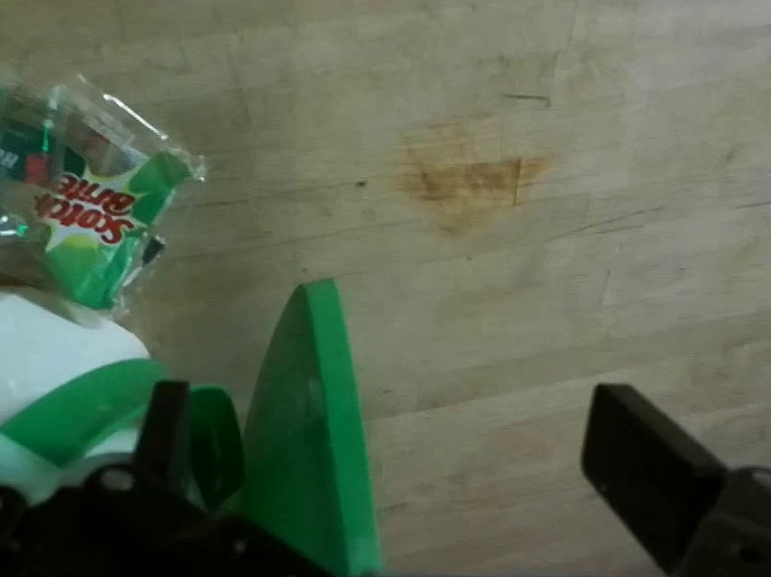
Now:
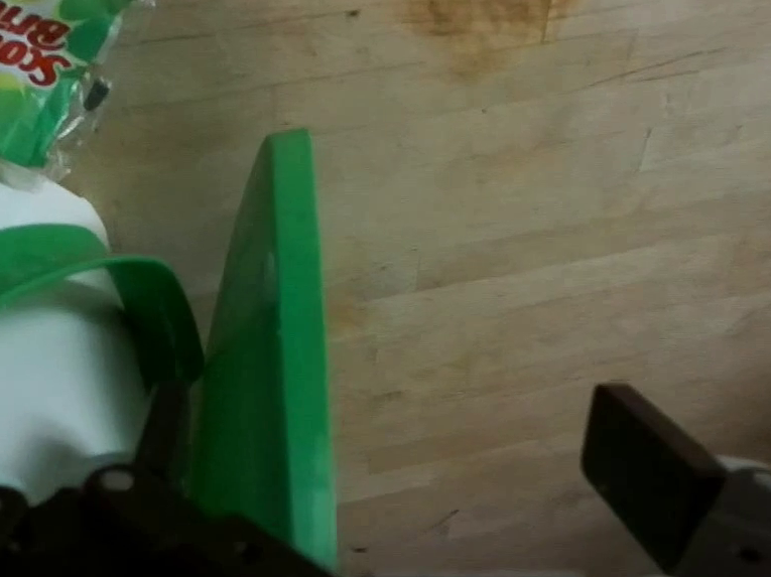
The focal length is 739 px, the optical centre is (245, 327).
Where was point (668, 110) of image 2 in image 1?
[622, 256]
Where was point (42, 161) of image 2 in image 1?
[109, 305]
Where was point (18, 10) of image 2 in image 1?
[97, 186]
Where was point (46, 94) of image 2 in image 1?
[114, 250]
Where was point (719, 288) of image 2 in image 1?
[682, 406]
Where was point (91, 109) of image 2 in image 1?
[148, 261]
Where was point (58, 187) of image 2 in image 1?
[116, 325]
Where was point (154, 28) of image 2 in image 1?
[201, 197]
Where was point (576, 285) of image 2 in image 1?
[557, 404]
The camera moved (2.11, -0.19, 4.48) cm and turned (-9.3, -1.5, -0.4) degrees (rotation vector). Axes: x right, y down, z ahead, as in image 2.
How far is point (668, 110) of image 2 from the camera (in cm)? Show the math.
Match in image 1: (622, 256)
Lens distortion: small
Without the rotation = (622, 256) rotated by (9.3, 1.5, 0.4) degrees = (659, 133)
Parallax in y = 133 − 110 = 23 px
Pixels from centre = 133 − 327 = -194 px
Depth = (focal length × move down − pixels from centre × move ahead) ÷ parallax = (739 × (-0.19) − (-194) × 4.48) ÷ 23 = (-140.41 − (-869.12)) ÷ 23 = 728.71 ÷ 23 = 31.7 cm
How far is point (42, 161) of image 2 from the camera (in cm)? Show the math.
Match in image 1: (109, 305)
Lens distortion: small
Without the rotation = (109, 305) rotated by (9.3, 1.5, 0.4) degrees = (127, 183)
Parallax in x = 127 − 42 = 85 px
Pixels from centre = 127 − 245 = -118 px
Depth = (focal length × move right − pixels from centre × move ahead) ÷ parallax = (739 × 2.11 − (-118) × 4.48) ÷ 85 = (1559.29 − (-528.64)) ÷ 85 = 2087.93 ÷ 85 = 24.6 cm
